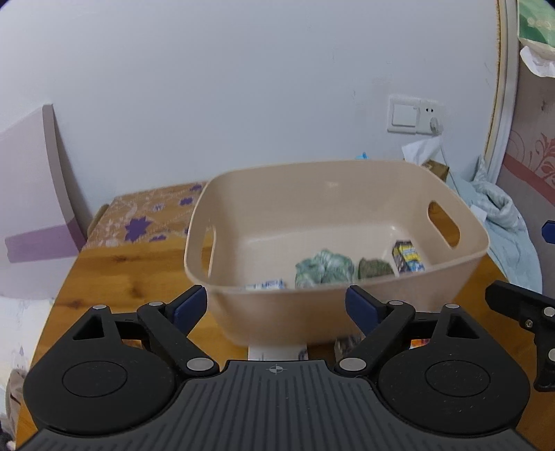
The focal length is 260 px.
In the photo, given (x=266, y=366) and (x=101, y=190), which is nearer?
(x=266, y=366)

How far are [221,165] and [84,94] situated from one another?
377 mm

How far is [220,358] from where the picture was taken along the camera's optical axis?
0.25m

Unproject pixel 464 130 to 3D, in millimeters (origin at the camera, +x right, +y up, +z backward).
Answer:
(530, 272, -548)

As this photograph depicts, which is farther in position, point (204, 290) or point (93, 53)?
point (93, 53)

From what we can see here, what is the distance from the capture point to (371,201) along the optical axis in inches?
14.35

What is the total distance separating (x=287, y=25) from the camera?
0.39 m

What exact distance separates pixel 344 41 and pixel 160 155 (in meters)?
0.47

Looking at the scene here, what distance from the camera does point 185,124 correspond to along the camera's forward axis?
1.605 feet

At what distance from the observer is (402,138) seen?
555 mm

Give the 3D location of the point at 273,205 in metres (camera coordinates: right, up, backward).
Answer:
(-0.005, 0.030, -0.362)

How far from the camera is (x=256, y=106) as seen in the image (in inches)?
19.17

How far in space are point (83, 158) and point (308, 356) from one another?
63.7 centimetres

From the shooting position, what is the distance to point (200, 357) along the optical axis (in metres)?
0.06

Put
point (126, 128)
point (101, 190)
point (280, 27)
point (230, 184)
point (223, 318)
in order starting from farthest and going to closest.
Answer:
point (101, 190) > point (126, 128) > point (280, 27) > point (230, 184) > point (223, 318)

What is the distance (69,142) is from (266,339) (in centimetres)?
62.5

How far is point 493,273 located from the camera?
294 mm

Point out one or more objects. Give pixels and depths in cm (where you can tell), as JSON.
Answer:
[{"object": "wooden table", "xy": [132, 271], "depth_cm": 35.4}, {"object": "green scrunchie", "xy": [323, 267], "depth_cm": 30.9}, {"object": "blue-and-white packet", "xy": [267, 285]}, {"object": "patterned box", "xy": [149, 215], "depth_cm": 47.4}, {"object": "white paper", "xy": [278, 352], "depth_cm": 23.6}, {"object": "beige plastic bin", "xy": [347, 194], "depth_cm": 35.9}]
